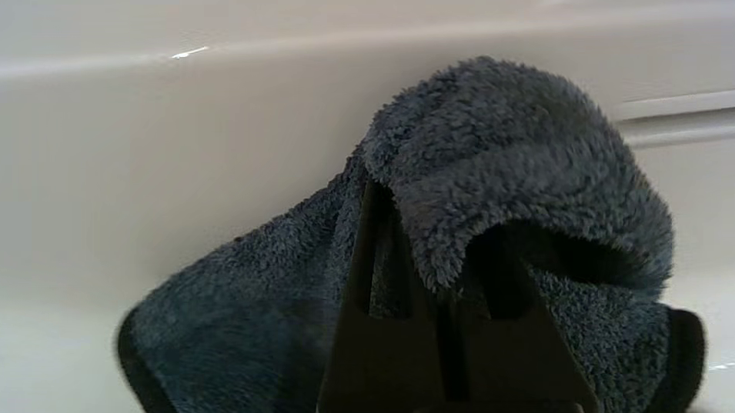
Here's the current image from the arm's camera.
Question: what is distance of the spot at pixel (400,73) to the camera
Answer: The depth is 14.8 cm.

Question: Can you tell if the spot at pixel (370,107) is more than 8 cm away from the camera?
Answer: Yes

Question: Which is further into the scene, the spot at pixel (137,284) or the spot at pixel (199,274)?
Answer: The spot at pixel (137,284), by depth.

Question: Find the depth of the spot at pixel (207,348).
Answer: Roughly 13.8 cm.

